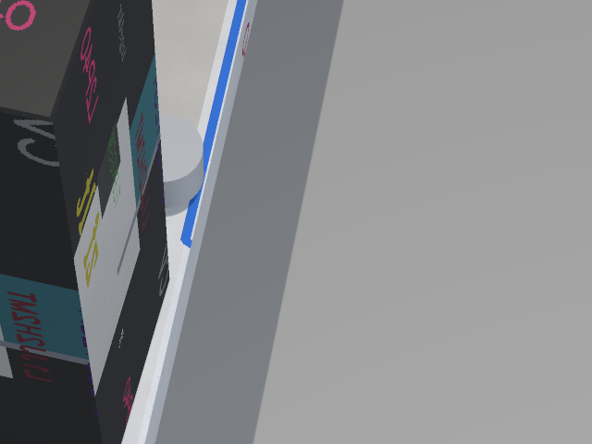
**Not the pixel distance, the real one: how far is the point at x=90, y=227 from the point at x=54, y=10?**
7.2 cm

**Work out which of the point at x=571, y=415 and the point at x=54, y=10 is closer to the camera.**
The point at x=54, y=10

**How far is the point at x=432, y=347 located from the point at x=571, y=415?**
11.6 cm

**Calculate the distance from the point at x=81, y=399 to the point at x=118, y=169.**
7.7 cm

